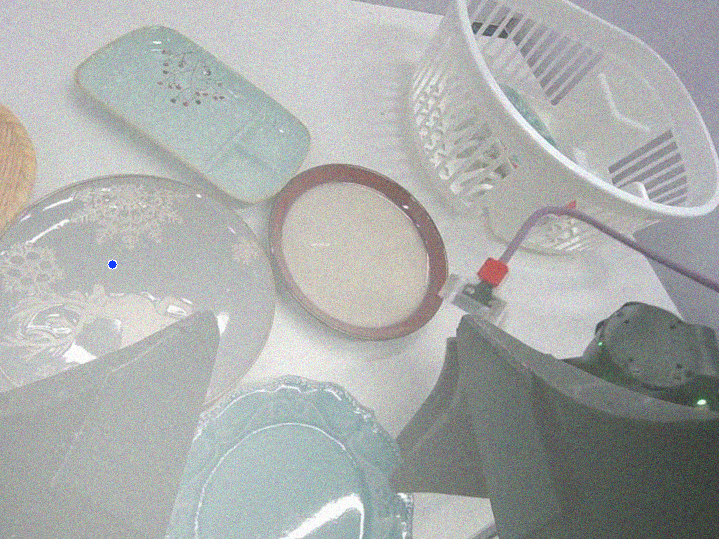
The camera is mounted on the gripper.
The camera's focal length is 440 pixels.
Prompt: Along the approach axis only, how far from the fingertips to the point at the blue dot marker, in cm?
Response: 16 cm or so.

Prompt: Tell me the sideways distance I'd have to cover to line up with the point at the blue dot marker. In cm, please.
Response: From here, 20 cm to the left.

